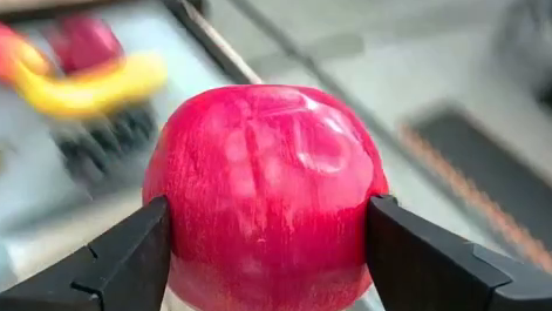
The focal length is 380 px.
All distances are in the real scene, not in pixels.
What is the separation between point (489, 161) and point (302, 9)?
1.364 metres

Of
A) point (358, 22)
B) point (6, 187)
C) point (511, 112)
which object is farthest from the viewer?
point (358, 22)

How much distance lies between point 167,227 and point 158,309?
0.76 inches

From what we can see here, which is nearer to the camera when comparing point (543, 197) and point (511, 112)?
point (543, 197)

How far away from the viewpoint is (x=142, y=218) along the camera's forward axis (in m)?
0.086

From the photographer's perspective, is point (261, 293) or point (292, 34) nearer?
point (261, 293)

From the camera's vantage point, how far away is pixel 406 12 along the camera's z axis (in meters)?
2.673

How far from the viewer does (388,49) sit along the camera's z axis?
2323mm

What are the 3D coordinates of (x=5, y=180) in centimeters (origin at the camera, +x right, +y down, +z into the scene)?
(-27.6, 2.5, 36.3)

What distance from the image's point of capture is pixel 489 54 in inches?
99.37

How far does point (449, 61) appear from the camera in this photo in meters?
2.370

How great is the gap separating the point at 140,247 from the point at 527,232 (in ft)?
6.211

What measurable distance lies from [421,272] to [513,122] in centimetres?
237.1

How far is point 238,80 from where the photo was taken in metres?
0.534

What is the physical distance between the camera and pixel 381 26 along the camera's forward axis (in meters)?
2.481

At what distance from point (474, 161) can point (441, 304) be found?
6.473 feet

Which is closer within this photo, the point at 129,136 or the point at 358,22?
the point at 129,136

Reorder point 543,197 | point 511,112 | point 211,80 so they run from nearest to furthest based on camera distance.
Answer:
point 211,80
point 543,197
point 511,112

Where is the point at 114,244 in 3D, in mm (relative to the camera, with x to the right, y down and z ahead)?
(-32, 18, 73)

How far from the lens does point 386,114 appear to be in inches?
75.94

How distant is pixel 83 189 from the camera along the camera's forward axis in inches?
14.89

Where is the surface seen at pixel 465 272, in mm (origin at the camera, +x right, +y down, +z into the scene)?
(32, 20, 68)

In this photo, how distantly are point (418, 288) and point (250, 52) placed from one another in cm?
203.0
